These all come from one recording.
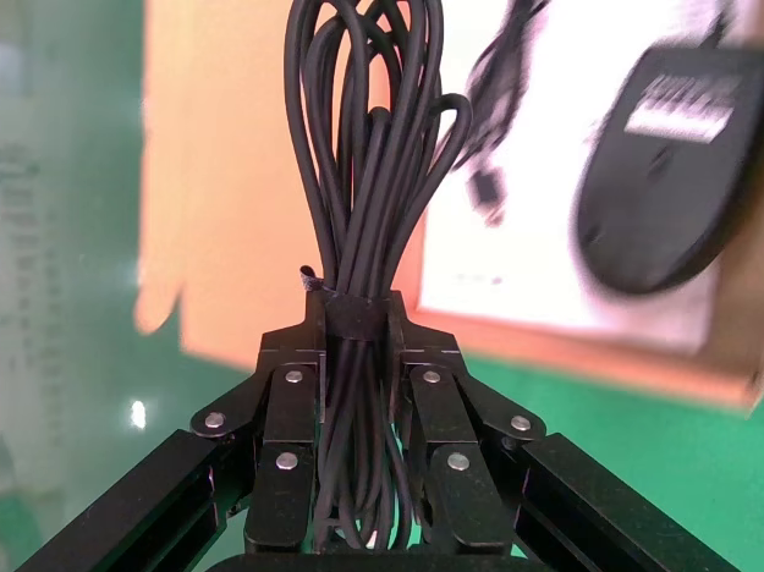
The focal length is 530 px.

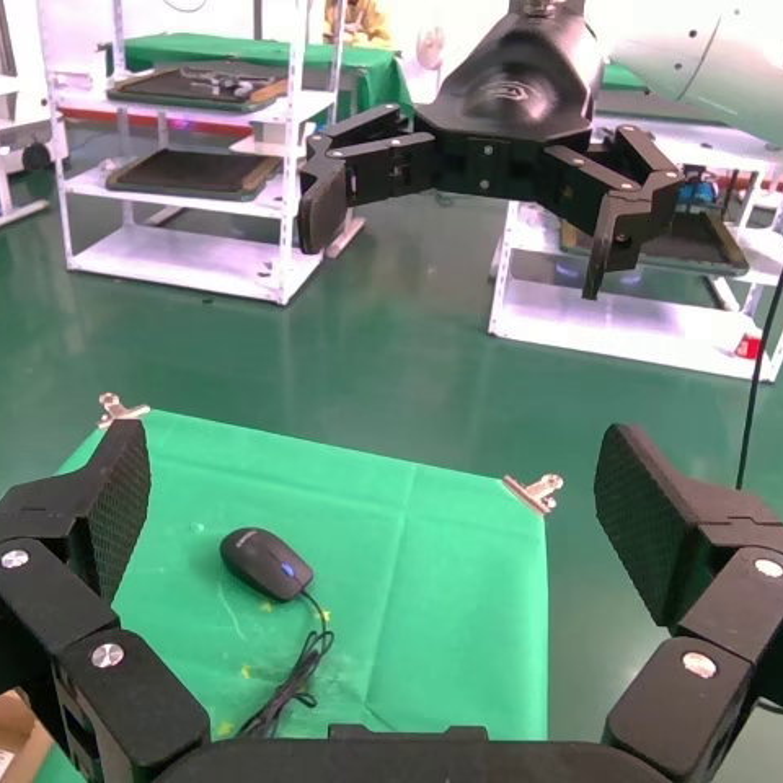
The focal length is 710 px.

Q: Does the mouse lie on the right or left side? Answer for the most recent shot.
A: Left.
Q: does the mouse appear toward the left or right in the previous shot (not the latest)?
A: Right.
